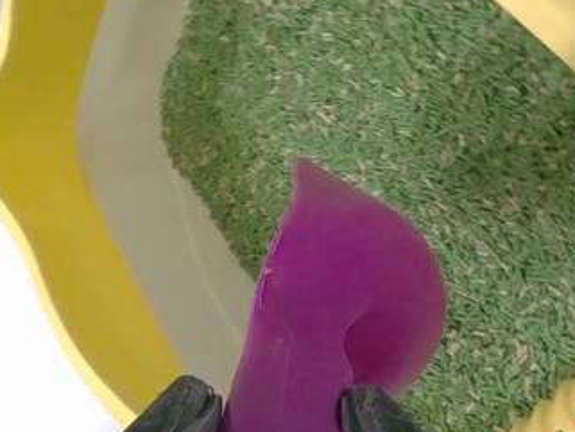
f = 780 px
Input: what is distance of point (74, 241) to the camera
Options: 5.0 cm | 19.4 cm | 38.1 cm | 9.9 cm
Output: 38.1 cm
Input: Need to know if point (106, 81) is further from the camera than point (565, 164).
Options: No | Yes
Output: Yes
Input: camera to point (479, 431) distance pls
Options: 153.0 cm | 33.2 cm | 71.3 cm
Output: 33.2 cm
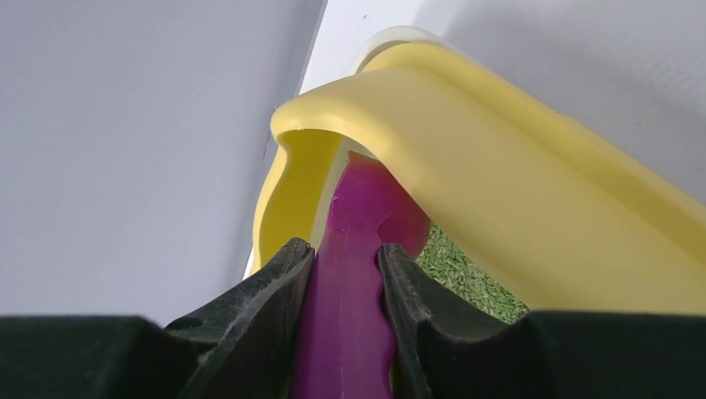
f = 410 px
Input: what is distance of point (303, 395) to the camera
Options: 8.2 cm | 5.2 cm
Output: 8.2 cm
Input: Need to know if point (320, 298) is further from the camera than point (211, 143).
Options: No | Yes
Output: No
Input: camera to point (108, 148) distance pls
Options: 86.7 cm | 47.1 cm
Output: 47.1 cm
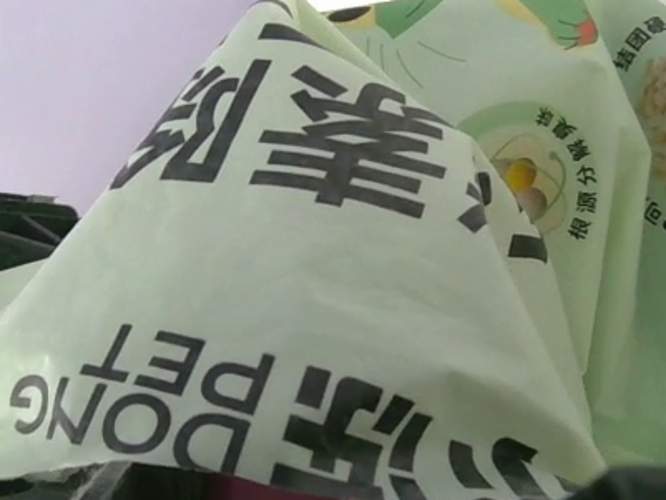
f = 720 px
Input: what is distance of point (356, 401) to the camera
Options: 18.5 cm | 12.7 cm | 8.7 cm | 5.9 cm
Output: 8.7 cm
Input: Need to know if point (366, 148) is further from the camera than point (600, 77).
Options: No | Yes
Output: No
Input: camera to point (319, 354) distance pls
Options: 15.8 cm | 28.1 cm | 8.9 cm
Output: 8.9 cm
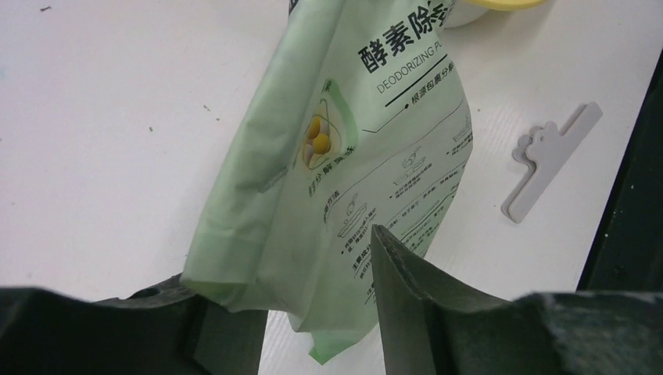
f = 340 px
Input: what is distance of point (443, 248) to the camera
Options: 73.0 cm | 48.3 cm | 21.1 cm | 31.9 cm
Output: 31.9 cm
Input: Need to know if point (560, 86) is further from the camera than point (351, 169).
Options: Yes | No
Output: Yes
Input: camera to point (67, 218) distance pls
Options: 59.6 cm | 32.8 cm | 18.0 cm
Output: 32.8 cm
